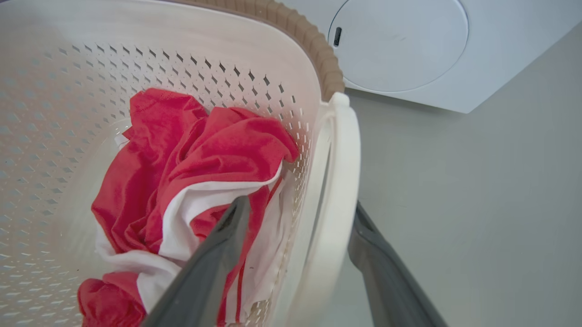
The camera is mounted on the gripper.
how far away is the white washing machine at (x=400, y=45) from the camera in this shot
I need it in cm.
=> The camera is 20.5 centimetres from the white washing machine at (x=400, y=45).
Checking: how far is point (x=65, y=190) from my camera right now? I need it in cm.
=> 22.9 centimetres.
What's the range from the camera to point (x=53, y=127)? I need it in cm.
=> Around 21.2 centimetres.
